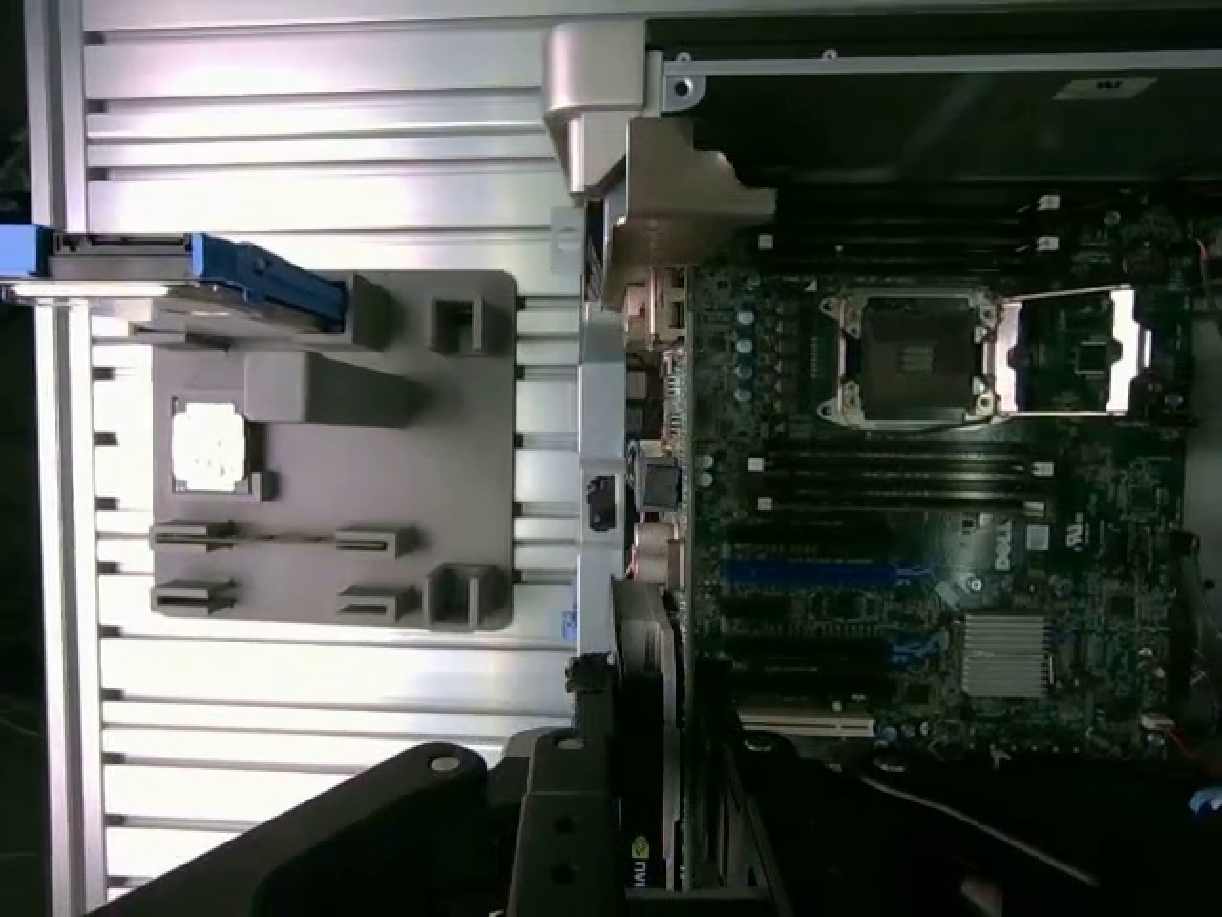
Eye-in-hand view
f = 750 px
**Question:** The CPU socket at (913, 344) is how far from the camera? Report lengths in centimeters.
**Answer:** 39.9cm

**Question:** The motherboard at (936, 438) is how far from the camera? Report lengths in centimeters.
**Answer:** 40.1cm

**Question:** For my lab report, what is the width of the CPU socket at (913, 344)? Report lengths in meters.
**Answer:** 0.079m

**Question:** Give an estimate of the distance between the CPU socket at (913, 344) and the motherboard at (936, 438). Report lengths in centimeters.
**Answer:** 5.2cm

